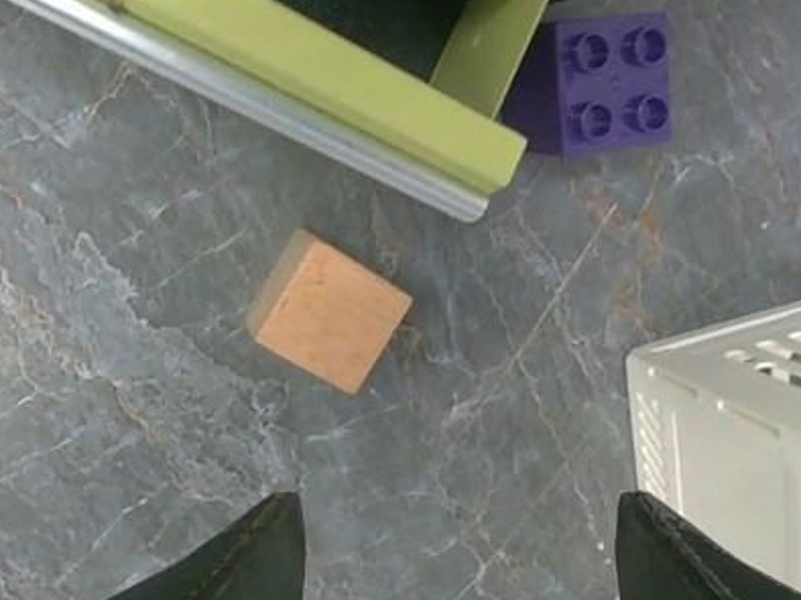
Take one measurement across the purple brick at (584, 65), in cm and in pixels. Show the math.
Actual span ≈ 3.1 cm
Opposite edges: (580, 18), (592, 152)
Apparent span = √((592 − 580)² + (152 − 18)²) = 135 px
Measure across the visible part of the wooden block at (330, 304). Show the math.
Actual span ≈ 2.9 cm
Opposite edges: (294, 363), (356, 263)
Apparent span = √((356 − 294)² + (363 − 263)²) = 118 px
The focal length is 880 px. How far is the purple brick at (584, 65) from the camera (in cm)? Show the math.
Distance = focal length × actual span / apparent span = 880 × 3.1 / 135 = 20.2 cm
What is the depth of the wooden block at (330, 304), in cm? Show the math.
Distance = focal length × actual span / apparent span = 880 × 2.9 / 118 = 21.6 cm
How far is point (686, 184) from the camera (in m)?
0.28
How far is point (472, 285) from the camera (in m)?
0.26
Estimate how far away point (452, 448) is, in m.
0.28
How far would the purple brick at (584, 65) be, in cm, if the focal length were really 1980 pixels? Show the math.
Distance = focal length × actual span / apparent span = 1980 × 3.1 / 135 = 45.5 cm
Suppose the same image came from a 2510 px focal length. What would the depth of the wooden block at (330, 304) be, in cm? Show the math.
Distance = focal length × actual span / apparent span = 2510 × 2.9 / 118 = 61.7 cm
